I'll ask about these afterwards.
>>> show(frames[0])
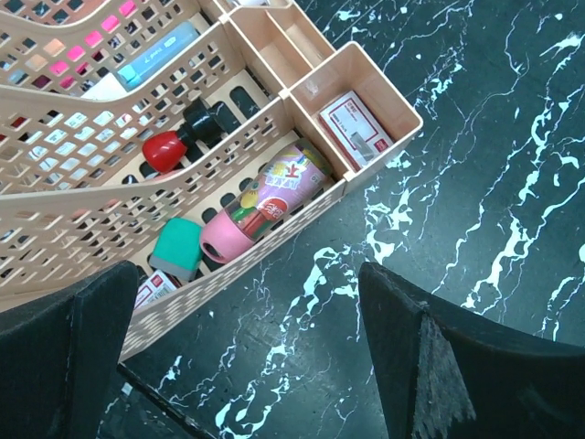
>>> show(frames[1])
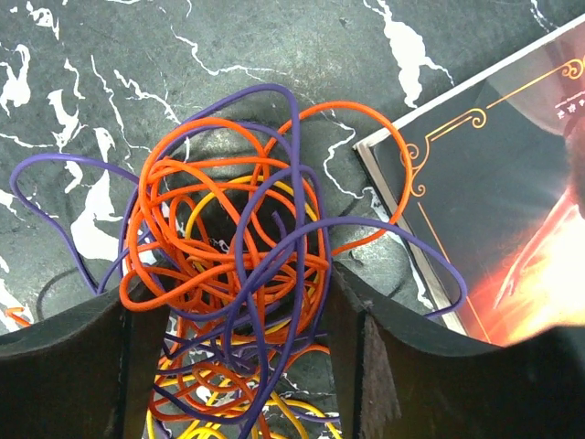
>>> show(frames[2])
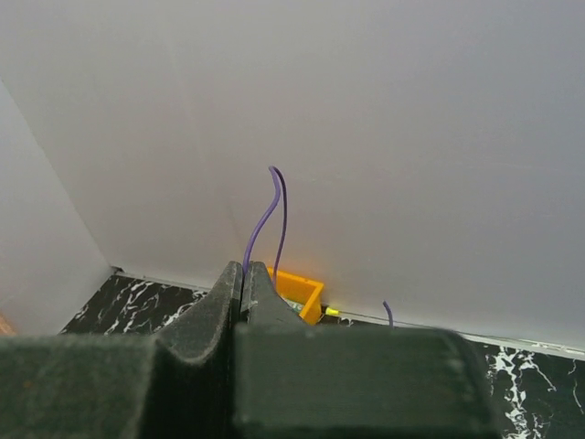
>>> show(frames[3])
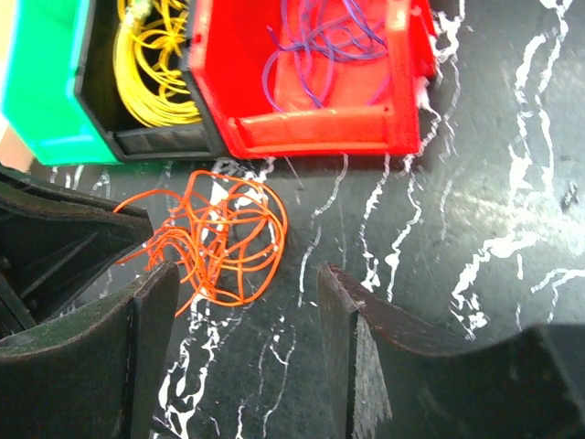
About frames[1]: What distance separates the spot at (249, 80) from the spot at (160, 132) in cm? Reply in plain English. That's roughly 3.7 cm.
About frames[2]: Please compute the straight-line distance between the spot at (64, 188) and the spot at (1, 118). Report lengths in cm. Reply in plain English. Looks like 19.0 cm.
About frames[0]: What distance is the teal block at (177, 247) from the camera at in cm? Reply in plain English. 36.4 cm.
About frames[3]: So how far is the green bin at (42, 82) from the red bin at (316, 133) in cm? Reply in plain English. They're about 30.0 cm apart.
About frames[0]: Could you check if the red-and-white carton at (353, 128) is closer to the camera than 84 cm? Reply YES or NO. YES
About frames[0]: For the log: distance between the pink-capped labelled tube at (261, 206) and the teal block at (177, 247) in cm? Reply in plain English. My estimate is 9.2 cm.
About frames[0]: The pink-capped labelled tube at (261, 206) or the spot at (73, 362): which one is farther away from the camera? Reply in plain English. The pink-capped labelled tube at (261, 206).
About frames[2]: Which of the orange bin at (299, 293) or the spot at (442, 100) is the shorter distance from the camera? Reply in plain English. That's the spot at (442, 100).
